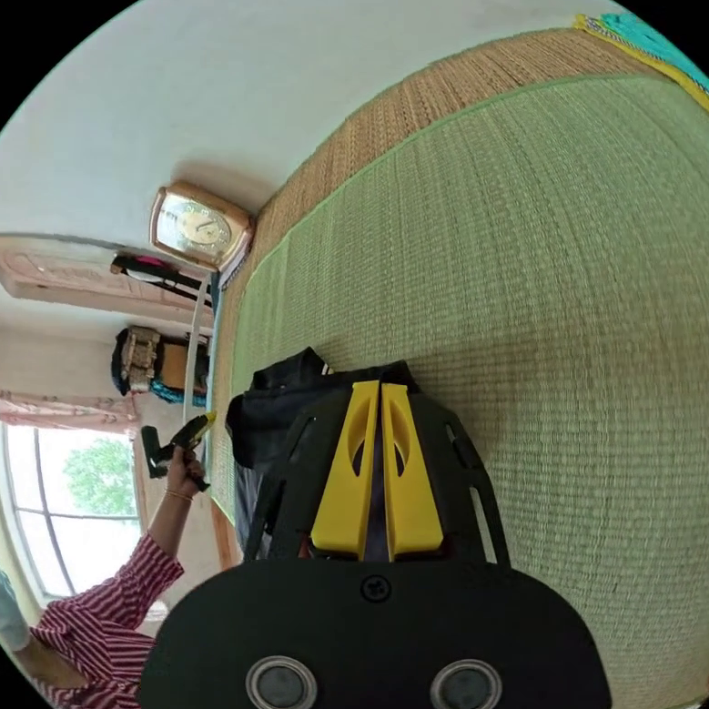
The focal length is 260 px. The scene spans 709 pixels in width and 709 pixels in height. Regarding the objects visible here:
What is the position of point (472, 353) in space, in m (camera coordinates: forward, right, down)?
(0.273, 0.134, -0.004)

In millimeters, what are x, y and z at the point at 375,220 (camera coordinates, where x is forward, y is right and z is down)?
(451, 34, -252)

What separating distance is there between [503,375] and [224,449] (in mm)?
1085

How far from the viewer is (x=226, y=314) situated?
1.223m

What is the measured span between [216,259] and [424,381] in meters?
1.436

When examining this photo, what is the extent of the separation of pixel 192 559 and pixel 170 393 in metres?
2.680

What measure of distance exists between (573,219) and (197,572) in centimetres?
518.9

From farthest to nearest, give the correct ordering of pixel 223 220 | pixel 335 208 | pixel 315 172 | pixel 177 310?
pixel 177 310 → pixel 223 220 → pixel 315 172 → pixel 335 208

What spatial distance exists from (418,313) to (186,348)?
131.23 inches

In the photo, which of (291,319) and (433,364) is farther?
(291,319)

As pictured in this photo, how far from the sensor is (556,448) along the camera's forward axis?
0.593ft

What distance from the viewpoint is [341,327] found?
46.7 centimetres

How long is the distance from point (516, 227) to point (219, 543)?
15.670 feet

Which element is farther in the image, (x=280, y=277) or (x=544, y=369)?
(x=280, y=277)

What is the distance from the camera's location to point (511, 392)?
0.228 metres

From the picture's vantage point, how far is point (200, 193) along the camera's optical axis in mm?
877

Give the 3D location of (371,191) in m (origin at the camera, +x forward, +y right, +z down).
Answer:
(0.476, 0.028, -0.337)

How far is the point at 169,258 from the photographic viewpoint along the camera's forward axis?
1.324 metres

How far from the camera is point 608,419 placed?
0.150 m

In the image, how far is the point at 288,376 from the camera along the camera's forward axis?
0.574m

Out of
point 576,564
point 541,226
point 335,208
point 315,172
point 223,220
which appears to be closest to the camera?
point 576,564

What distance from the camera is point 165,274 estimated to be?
4.548 feet

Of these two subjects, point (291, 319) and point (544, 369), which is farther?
point (291, 319)
